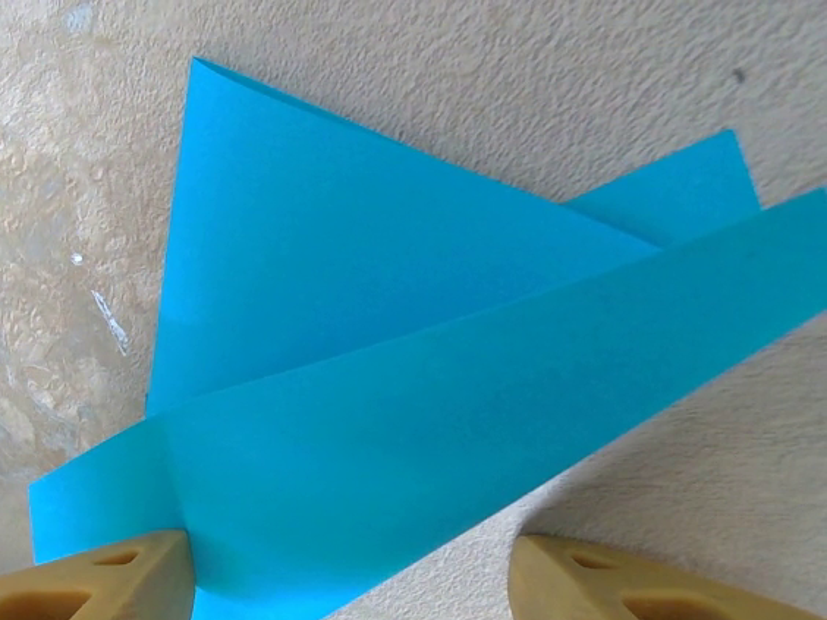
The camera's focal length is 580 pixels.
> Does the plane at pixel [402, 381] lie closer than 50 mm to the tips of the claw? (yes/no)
Yes
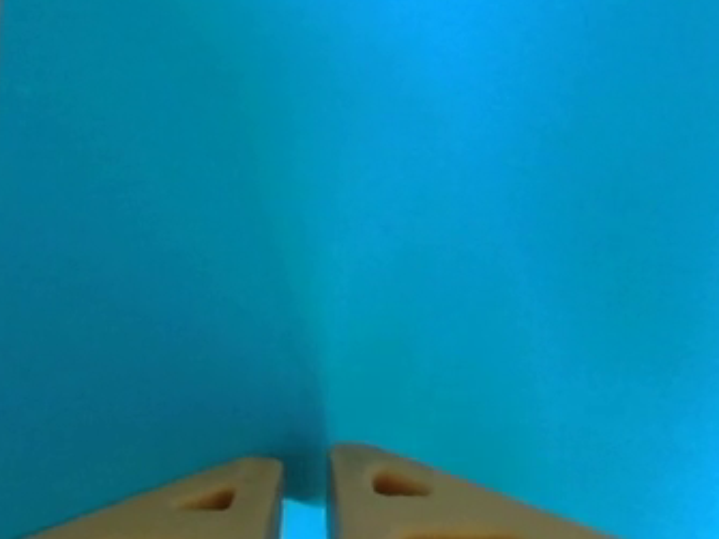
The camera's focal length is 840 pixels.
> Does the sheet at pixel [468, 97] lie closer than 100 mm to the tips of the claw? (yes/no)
Yes
